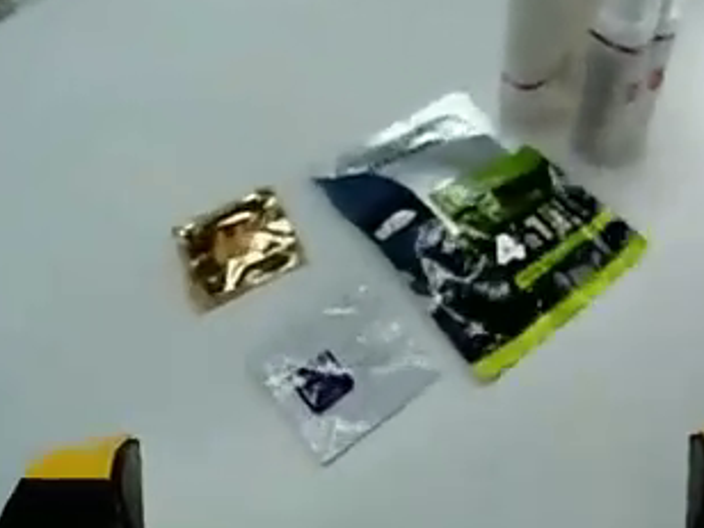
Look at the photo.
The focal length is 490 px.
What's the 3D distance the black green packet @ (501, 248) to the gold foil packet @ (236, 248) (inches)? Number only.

5.4

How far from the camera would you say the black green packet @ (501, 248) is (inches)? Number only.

9.3

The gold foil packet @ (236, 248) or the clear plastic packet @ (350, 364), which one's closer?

clear plastic packet

